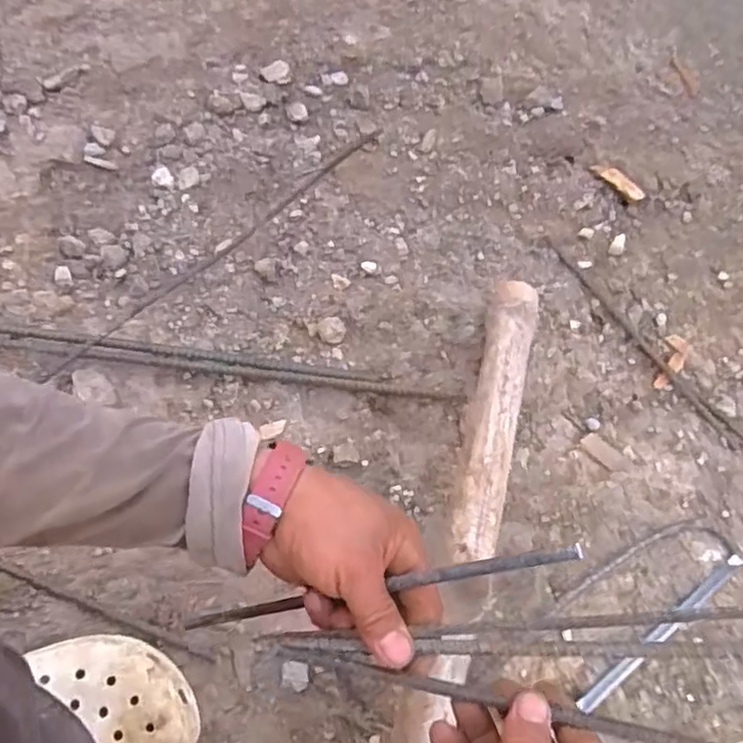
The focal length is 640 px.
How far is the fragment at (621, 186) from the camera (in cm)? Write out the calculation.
Opposite edges: (594, 165), (640, 201)
Physical size ≈ 7.4 cm
Size in pixels = √((640 − 594)² + (201 − 165)²) = 58 px
Distance from the camera = focal length × physical size / size in pixels = 640 × 7.4 / 58 = 81.7 cm
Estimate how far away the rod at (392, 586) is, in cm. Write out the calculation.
Opposite edges: (188, 621), (582, 551)
Physical size ≈ 24.3 cm
Size in pixels = √((582 − 188)² + (621 − 551)²) = 400 px
Distance from the camera = focal length × physical size / size in pixels = 640 × 24.3 / 400 = 38.9 cm
